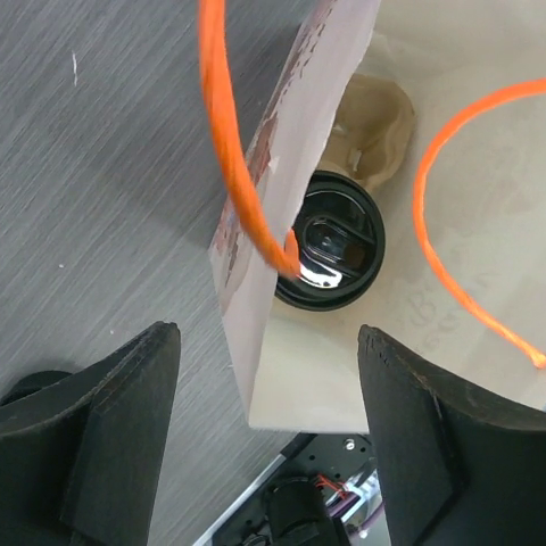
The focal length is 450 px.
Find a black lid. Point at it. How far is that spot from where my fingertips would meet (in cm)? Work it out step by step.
Where the fingertips would meet: at (267, 330), depth ≈ 14.9 cm
Black lid: at (338, 224), depth ≈ 27.5 cm
Forward = object depth − fingertip depth = 27.5 − 14.9 = 12.6 cm
Right of the fingertips ≈ 4.1 cm
Down from the fingertips ≈ -4.9 cm
Distance = √(forward² + right² + down²) = √(12.6² + 4.1² + (-4.9)²) = 14.1 cm
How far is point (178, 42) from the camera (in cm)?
35.3
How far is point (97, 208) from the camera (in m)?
0.376
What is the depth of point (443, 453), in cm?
7.4
